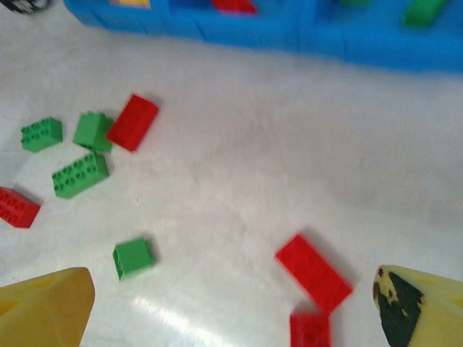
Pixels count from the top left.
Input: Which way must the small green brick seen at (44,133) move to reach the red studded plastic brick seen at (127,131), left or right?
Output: Right
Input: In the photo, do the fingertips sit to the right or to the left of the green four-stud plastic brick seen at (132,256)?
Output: Right
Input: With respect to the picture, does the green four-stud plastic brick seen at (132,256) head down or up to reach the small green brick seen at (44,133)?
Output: Up
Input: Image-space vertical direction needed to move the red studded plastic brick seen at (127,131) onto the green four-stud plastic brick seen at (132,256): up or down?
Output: Down
